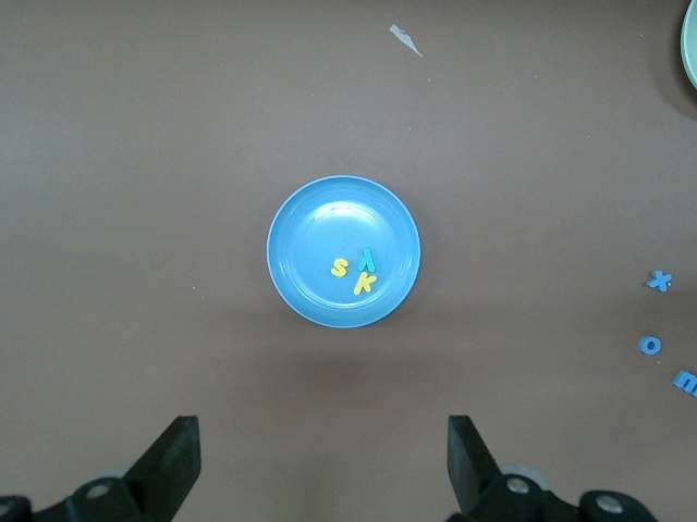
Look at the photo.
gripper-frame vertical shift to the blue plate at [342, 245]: up by 2 in
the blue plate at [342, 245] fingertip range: 16 in
